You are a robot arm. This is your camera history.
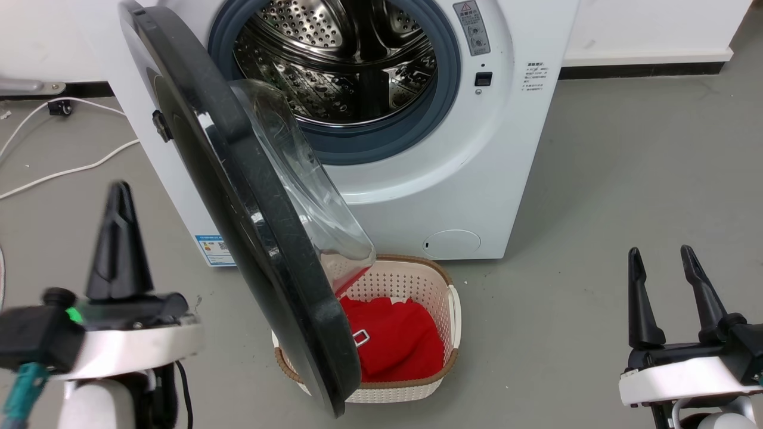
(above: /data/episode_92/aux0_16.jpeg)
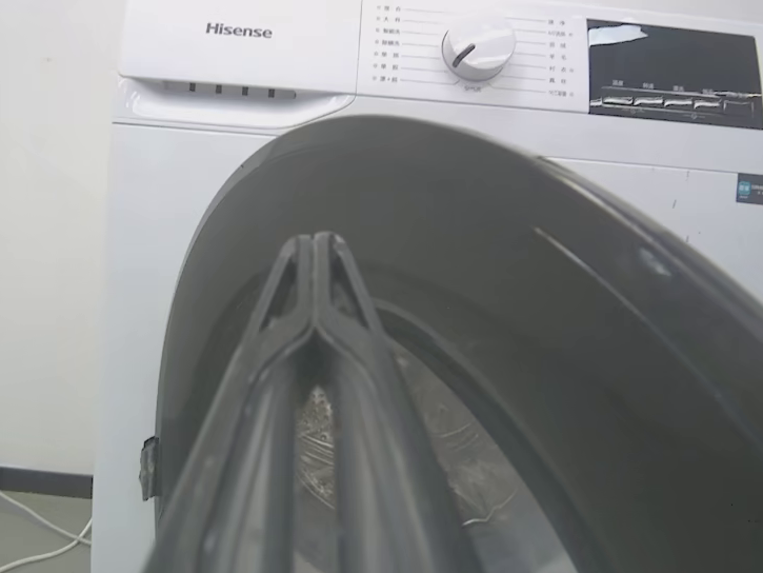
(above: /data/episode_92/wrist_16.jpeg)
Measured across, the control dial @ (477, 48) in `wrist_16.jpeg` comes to 5.7 cm.
